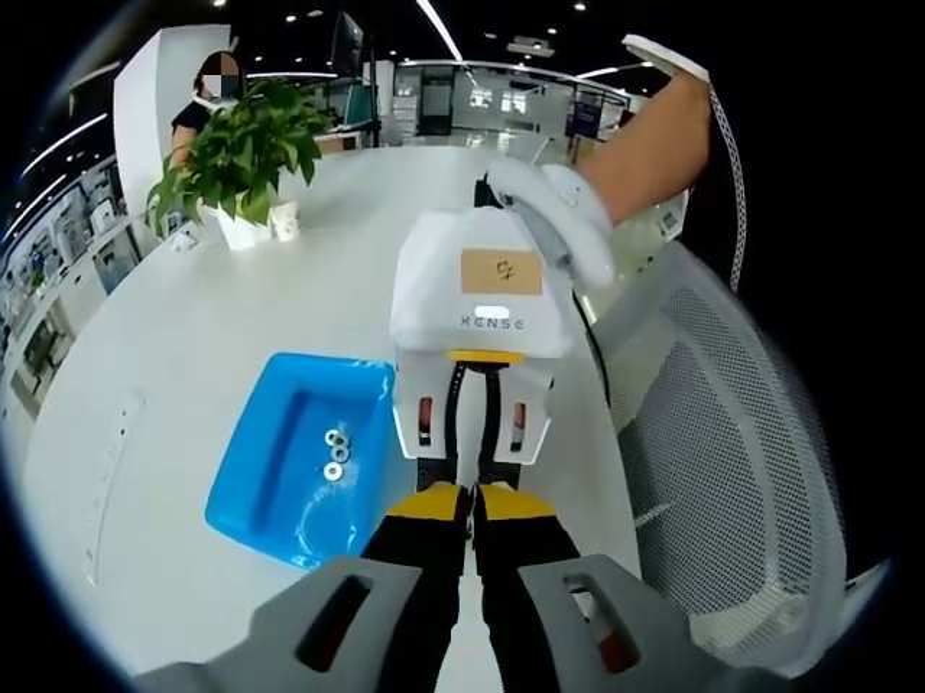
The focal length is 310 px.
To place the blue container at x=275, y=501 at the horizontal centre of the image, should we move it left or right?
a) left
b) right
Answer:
b
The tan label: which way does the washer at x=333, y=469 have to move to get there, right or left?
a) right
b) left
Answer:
a
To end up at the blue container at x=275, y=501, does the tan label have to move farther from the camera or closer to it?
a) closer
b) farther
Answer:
b
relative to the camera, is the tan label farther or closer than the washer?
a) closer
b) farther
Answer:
a
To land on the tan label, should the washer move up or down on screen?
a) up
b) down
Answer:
a
